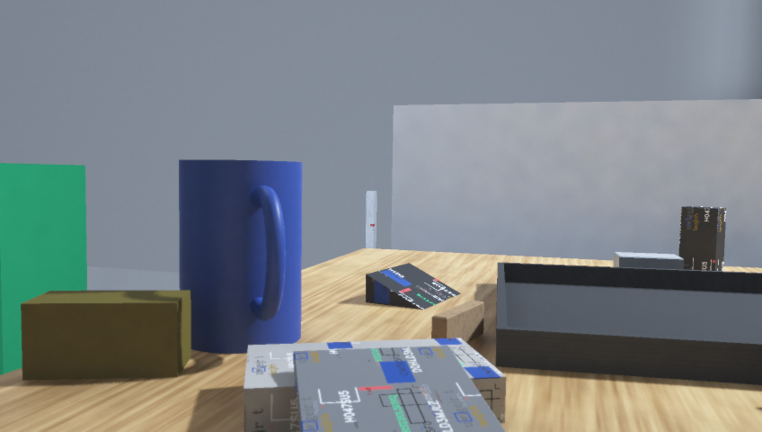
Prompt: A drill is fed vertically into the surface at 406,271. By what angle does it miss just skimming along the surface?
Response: 66°

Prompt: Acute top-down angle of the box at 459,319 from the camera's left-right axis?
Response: 59°

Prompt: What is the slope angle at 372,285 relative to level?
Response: 89°

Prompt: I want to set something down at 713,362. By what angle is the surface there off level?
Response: 90°

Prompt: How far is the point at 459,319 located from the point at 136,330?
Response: 18 cm

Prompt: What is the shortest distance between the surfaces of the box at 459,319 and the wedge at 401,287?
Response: 7 cm

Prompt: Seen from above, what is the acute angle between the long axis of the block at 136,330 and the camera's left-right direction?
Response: 6°

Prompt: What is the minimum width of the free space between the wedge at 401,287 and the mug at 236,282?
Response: 10 cm

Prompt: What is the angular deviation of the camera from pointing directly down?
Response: 86°

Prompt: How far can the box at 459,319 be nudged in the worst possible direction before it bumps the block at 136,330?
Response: 14 cm

